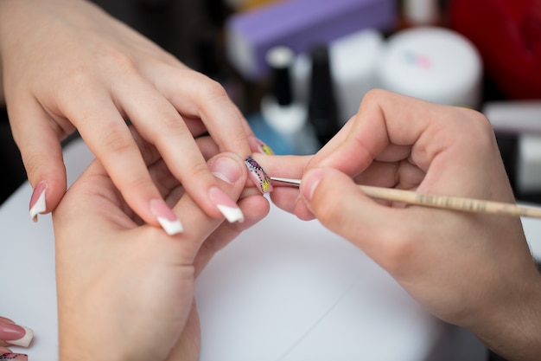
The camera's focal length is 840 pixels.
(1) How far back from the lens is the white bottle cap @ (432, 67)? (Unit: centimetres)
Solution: 50.0
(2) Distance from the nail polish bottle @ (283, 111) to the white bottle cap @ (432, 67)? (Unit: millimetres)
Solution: 94
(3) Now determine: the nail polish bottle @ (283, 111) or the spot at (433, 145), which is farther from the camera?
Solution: nail polish bottle @ (283, 111)
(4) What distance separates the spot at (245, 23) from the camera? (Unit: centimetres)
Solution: 53.9
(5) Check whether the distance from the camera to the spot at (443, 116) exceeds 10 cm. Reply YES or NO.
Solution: YES.
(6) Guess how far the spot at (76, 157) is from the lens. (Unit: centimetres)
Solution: 40.2
